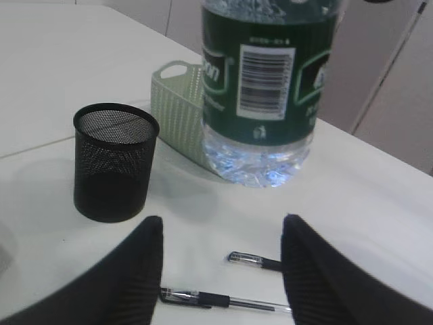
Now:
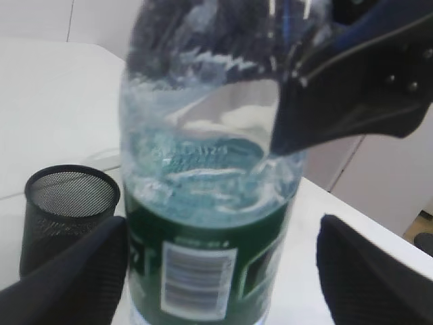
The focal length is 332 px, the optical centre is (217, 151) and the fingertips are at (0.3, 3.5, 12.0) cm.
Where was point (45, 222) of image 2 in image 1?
[92, 147]
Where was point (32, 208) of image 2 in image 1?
[81, 136]
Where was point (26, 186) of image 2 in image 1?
[74, 119]
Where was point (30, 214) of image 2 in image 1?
[78, 142]
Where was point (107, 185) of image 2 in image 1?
[146, 122]
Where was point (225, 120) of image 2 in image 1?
out of view
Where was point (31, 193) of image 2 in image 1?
[79, 125]
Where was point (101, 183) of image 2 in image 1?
[140, 120]
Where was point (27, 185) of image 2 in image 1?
[74, 118]
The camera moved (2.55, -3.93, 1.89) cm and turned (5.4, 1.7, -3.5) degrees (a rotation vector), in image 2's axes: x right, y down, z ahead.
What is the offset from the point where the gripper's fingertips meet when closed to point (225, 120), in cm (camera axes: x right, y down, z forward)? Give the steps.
In image 1: out of view, so can't triangulate
Estimated depth ≈ 10.0 cm
Right of the camera = (x - centre x) × depth / focal length = (225 - 217) × 10.0 / 332 = 0.2 cm
Down from the camera = (y - centre y) × depth / focal length = (120 - 151) × 10.0 / 332 = -0.9 cm
From the fingertips = (right, down, depth) - fingertips = (0.2, -0.9, 10.0) - (0.3, 3.5, 12.0) = (-0.1, -4.4, -2.0) cm
Would closing now pinch that exact spot? no
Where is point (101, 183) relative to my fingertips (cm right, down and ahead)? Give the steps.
In image 1: (140, 120)
Lens distortion: small
Corrected for the turn = (140, 120) rotated by (-5.4, -1.7, 3.5) degrees = (131, 146)
Shift in y = 146 - 183 = -37 px
Pixels from centre = 146 - 151 = -5 px
Depth = (focal length × move down - pixels from centre × move ahead) / shift = (332 × (-3.93) - (-5) × 1.89) / (-37) = (-1304.76 - (-9.45)) / (-37) = -1295.31 / (-37) = 35.0 cm
Right of the camera ≈ -12.0 cm
Down from the camera ≈ 3.4 cm
From the fingertips = (right, down, depth) - fingertips = (-12.0, 3.4, 35.0) - (0.3, 3.5, 12.0) = (-12.3, -0.1, 23.0) cm
Would closing now pinch that exact spot? no
